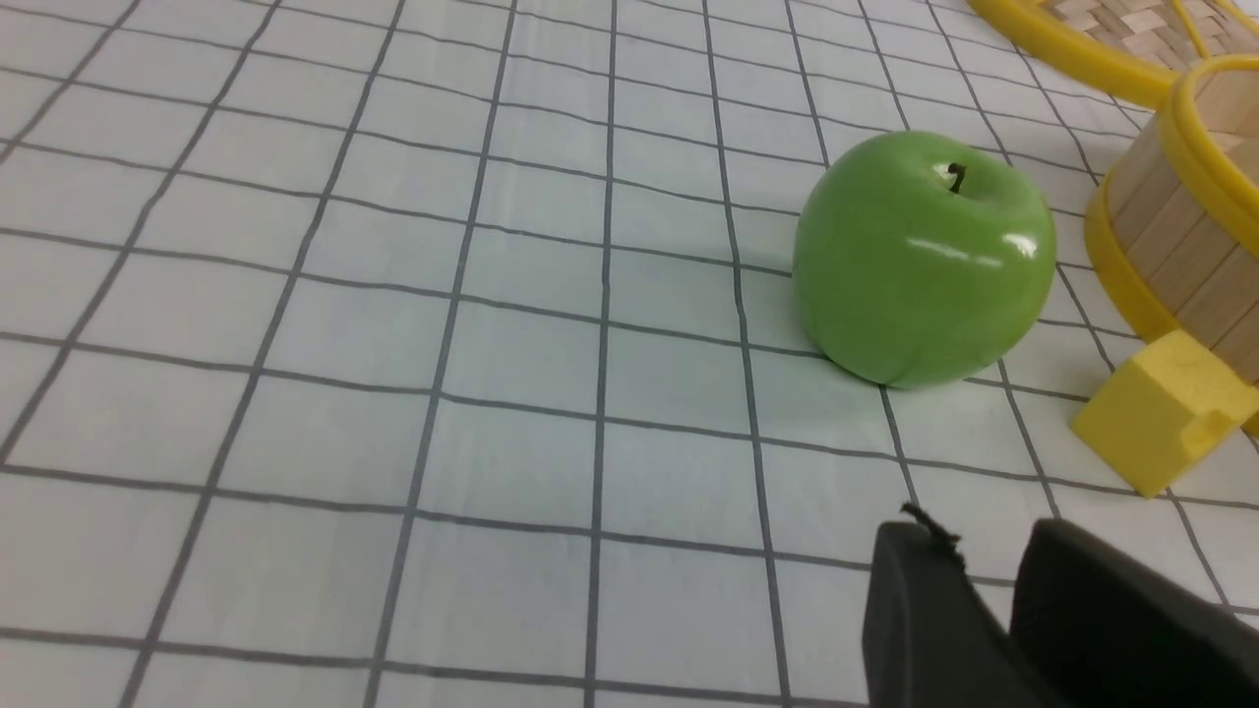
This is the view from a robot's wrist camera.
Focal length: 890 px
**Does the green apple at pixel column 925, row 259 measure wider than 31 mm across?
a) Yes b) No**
a

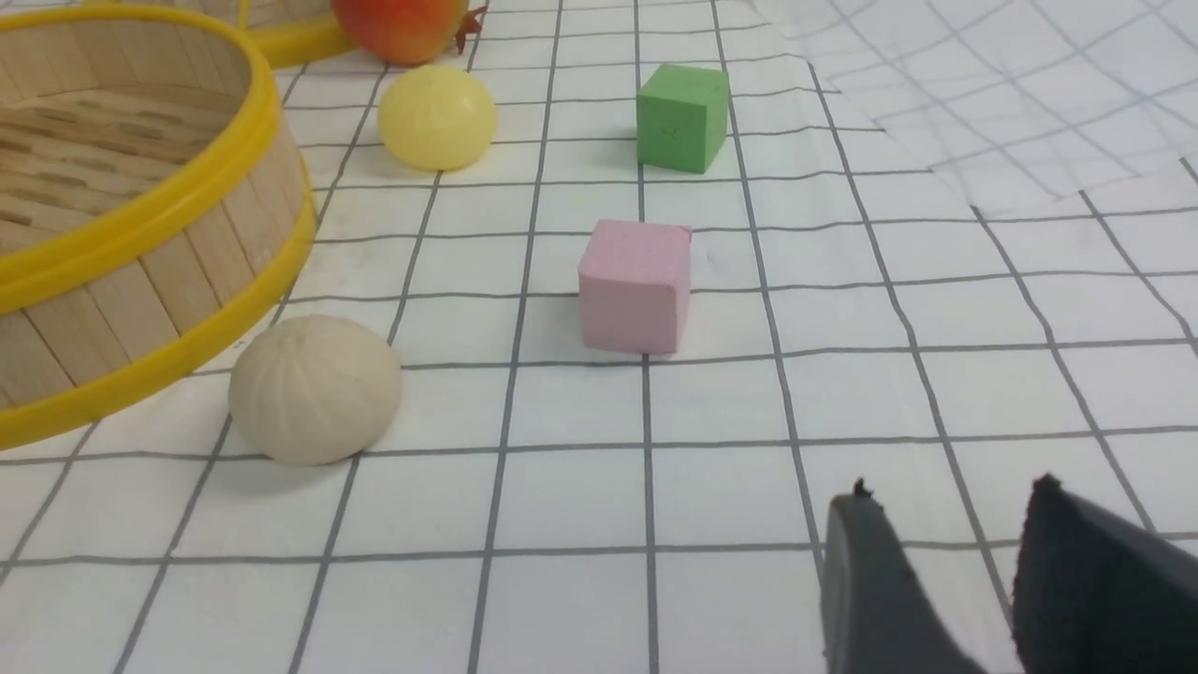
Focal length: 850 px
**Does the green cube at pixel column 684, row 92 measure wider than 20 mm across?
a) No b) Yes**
b

